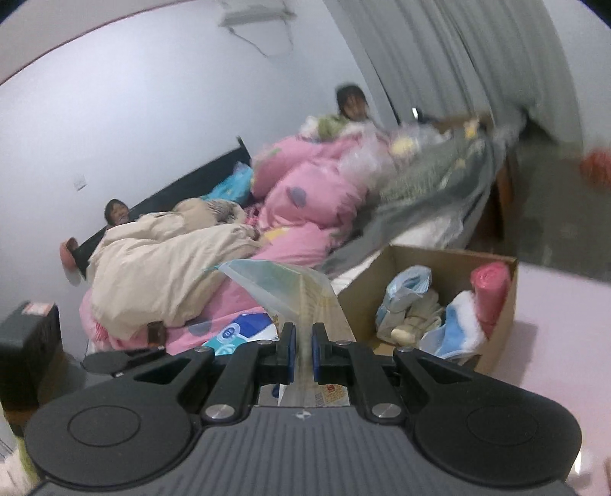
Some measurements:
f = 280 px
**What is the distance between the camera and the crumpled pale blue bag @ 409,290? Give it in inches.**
~13.9 inches.

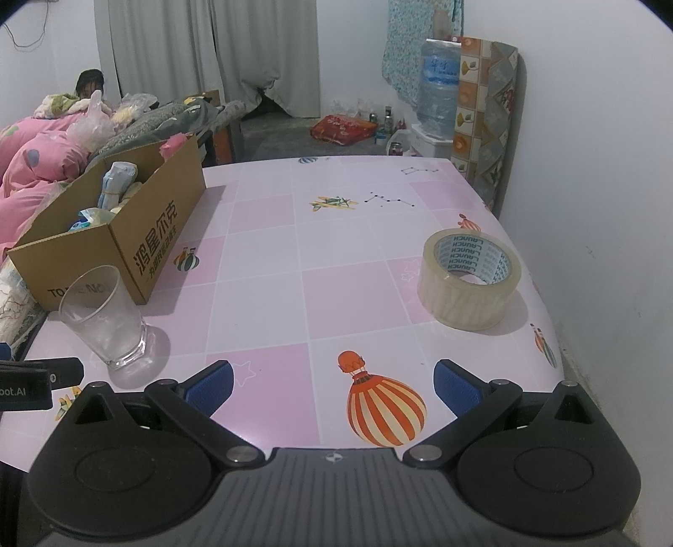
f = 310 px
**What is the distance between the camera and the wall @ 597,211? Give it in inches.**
~22.5 inches.

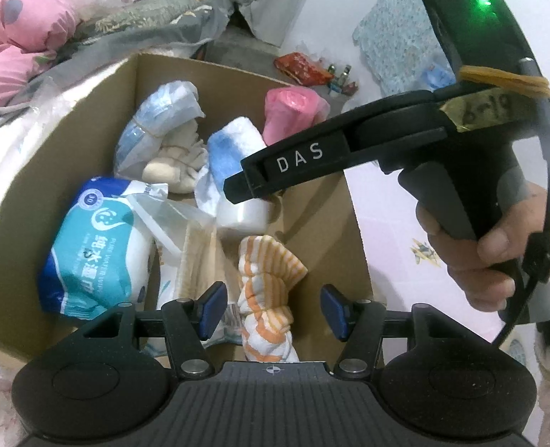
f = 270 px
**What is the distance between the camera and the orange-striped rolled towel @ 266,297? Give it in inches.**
~7.4 inches.

